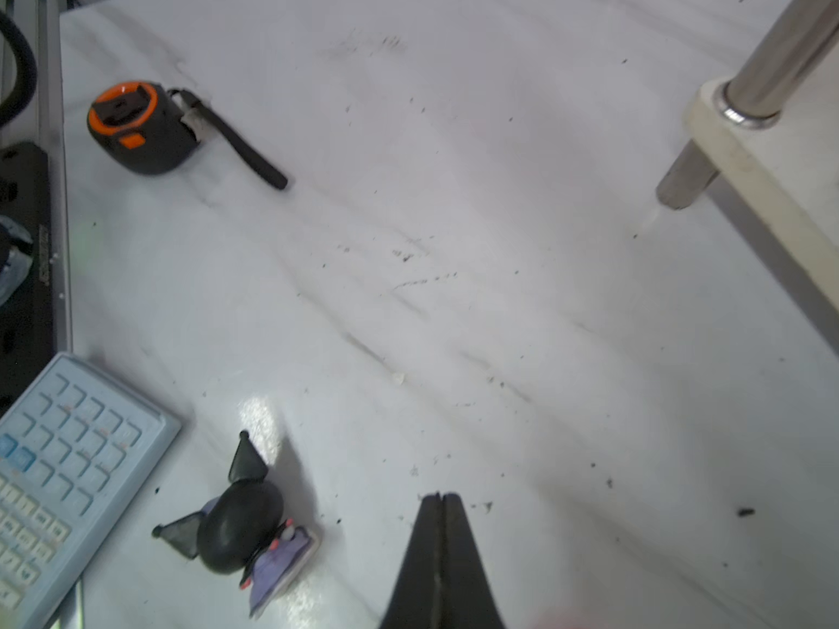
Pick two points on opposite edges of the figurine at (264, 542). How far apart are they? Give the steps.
True size ≈ 4.8 cm
Endpoints: (216, 498), (298, 572)
Size in the image = sqrt((298 - 216)^2 + (572 - 498)^2) = 110 px
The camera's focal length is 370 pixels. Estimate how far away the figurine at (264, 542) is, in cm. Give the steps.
Depth = focal length * true size / size in the image = 370 * 4.8 / 110 = 16.1 cm
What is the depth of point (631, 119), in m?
0.265
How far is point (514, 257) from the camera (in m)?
0.229
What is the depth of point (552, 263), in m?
0.226
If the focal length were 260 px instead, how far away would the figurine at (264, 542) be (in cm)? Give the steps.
Depth = focal length * true size / size in the image = 260 * 4.8 / 110 = 11.3 cm
